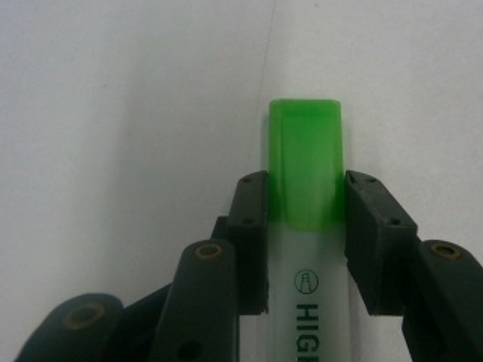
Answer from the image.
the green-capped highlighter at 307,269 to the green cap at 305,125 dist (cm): 3.7
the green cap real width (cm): 1.9
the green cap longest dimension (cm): 3.5
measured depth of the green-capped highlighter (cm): 8.0
